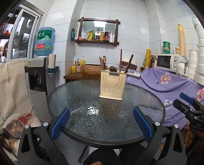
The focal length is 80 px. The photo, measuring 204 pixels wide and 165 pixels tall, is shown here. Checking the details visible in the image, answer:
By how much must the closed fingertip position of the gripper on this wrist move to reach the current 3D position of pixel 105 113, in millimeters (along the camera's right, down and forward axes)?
(14, 81, 184)

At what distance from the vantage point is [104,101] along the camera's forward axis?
1.366ft

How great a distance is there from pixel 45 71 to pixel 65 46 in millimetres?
430

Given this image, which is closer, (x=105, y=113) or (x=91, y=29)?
(x=105, y=113)

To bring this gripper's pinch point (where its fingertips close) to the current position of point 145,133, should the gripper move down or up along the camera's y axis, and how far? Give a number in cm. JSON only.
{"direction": "down", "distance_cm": 2.1}

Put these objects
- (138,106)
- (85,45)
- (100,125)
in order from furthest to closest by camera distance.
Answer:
(85,45) → (138,106) → (100,125)

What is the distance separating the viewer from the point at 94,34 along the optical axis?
112.7 centimetres

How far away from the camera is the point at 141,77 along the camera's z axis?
91.4 centimetres

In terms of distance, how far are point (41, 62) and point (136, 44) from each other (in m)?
1.597

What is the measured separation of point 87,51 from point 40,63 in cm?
85.2

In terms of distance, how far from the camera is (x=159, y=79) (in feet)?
2.688

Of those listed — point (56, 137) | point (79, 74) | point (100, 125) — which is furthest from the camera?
point (79, 74)

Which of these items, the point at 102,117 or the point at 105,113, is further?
the point at 105,113

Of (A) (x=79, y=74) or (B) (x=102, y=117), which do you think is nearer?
(B) (x=102, y=117)

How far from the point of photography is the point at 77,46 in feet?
4.073

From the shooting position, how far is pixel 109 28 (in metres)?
1.173

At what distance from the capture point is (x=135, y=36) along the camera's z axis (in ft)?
4.014

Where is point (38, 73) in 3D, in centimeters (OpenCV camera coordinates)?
(-74.8, -14.3, 68.1)

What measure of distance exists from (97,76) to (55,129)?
0.962 metres

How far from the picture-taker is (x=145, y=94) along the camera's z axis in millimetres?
547

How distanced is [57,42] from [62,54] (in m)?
0.214

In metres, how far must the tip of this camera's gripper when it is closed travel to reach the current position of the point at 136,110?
0.059

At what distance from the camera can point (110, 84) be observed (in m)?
0.417

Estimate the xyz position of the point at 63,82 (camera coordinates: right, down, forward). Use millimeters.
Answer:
(-543, -38, 1020)

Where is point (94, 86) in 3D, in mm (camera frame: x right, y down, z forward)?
(-56, 8, 635)

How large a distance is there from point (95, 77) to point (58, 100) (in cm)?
66.4

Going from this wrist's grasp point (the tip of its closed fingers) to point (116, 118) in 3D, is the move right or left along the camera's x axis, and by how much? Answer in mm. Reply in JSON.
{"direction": "right", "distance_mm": 58}
